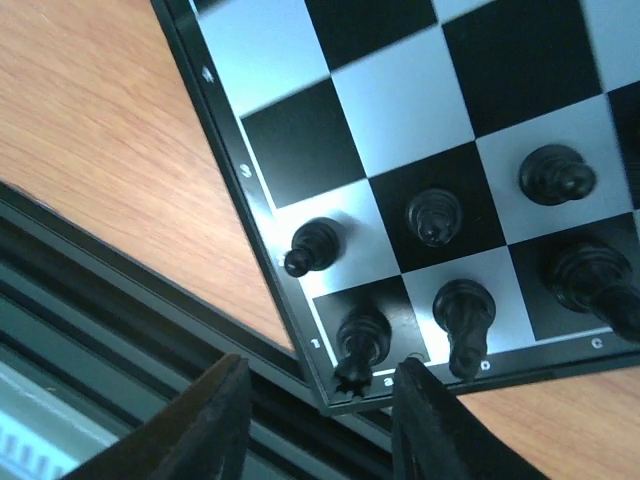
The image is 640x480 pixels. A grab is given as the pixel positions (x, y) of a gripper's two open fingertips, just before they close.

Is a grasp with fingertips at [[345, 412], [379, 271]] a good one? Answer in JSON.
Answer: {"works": true}

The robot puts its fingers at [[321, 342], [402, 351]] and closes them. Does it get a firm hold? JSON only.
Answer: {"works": true}

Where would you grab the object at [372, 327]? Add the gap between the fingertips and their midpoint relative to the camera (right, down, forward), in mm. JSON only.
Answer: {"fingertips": [[341, 410], [387, 275]], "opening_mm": 52, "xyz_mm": [14, 35, 126]}

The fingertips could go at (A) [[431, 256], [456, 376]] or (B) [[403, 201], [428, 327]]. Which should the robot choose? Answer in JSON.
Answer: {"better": "A", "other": "finger_hits_object"}

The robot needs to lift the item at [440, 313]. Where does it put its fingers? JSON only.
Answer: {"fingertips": [[442, 233], [479, 390]]}

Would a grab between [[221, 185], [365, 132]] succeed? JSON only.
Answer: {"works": false, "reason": "misses"}

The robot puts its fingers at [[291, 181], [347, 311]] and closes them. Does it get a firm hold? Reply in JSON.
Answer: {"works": true}

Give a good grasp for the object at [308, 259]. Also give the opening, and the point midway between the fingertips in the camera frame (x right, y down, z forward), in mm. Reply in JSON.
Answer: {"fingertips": [[279, 273], [356, 219]], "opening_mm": 31, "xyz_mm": [-1, 3, 122]}

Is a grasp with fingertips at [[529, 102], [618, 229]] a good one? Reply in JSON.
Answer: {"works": true}

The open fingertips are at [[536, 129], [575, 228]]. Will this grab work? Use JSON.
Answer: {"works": true}

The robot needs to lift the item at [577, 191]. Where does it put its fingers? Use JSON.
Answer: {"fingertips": [[515, 237], [591, 108]]}

